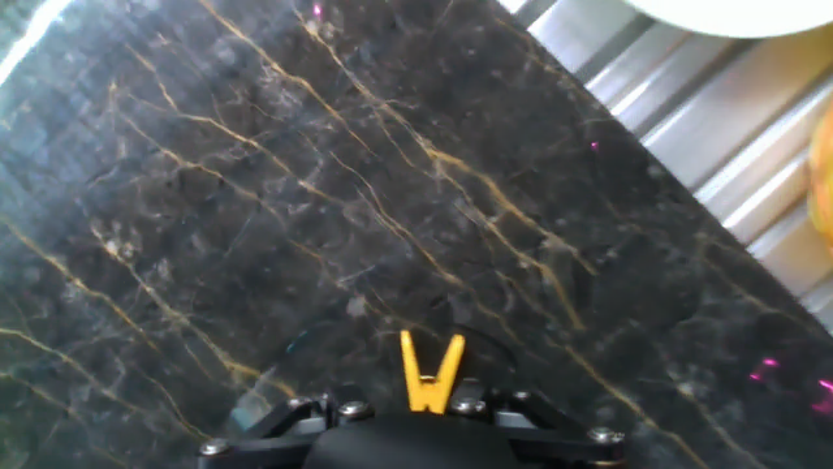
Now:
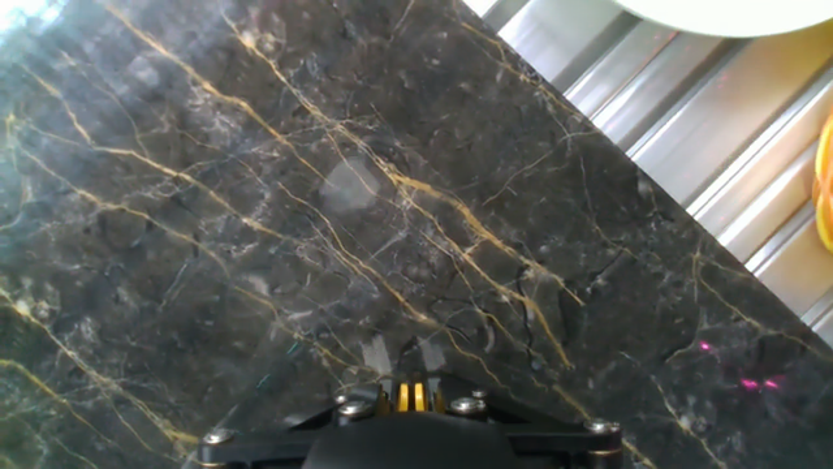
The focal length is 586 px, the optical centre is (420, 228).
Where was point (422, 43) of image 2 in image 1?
[460, 35]
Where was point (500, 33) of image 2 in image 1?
[529, 28]
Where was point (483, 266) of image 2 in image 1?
[505, 234]
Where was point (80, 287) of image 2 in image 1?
[159, 232]
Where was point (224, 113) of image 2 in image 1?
[288, 90]
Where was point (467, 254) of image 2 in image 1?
[492, 223]
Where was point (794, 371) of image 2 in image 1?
[791, 348]
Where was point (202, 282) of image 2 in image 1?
[262, 234]
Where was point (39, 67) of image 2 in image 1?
[138, 45]
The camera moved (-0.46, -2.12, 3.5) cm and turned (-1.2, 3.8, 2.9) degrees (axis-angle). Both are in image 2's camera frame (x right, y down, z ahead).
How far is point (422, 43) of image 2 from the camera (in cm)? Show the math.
In image 1: (460, 35)
Lens distortion: small
Without the rotation = (460, 35) rotated by (1.2, -3.8, -2.9) degrees = (411, 21)
Shift in y = 21 - 43 = -22 px
Pixels from centre = 21 - 228 = -207 px
Depth = (focal length * move down - pixels from centre * move ahead) / shift = (586 * (-2.12) - (-207) * 3.5) / (-22) = (-1242.32 - (-724.5)) / (-22) = -517.82 / (-22) = 23.5 cm
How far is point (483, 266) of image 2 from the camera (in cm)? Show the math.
In image 1: (505, 234)
Lens distortion: small
Without the rotation = (505, 234) rotated by (1.2, -3.8, -2.9) degrees = (466, 218)
Shift in y = 218 - 266 = -48 px
Pixels from centre = 218 - 228 = -10 px
Depth = (focal length * move down - pixels from centre * move ahead) / shift = (586 * (-2.12) - (-10) * 3.5) / (-48) = (-1242.32 - (-35)) / (-48) = -1207.32 / (-48) = 25.2 cm
